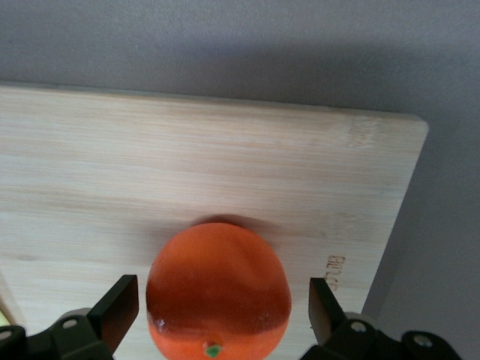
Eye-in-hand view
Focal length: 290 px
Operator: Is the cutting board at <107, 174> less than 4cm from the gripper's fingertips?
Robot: No
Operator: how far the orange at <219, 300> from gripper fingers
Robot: ~4cm
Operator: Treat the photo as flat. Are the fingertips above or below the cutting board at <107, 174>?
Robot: Below
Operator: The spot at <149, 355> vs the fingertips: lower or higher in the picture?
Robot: Lower
